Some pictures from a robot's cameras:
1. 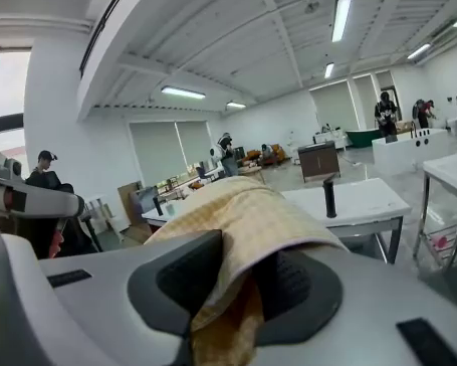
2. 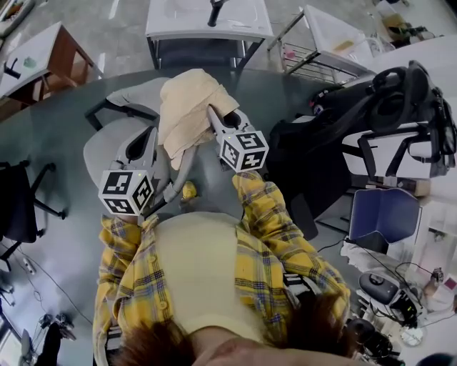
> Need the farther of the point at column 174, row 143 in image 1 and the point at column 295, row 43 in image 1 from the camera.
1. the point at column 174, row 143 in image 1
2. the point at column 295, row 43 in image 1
1
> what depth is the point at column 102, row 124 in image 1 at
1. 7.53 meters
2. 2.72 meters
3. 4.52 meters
2
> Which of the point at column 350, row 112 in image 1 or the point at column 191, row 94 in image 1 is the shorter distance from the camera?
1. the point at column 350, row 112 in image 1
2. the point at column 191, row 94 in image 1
2
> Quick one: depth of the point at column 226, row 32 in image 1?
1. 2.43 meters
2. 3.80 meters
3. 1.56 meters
3
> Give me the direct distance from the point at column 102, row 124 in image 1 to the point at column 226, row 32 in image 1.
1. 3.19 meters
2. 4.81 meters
1
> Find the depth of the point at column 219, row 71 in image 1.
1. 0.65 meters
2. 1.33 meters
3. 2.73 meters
3
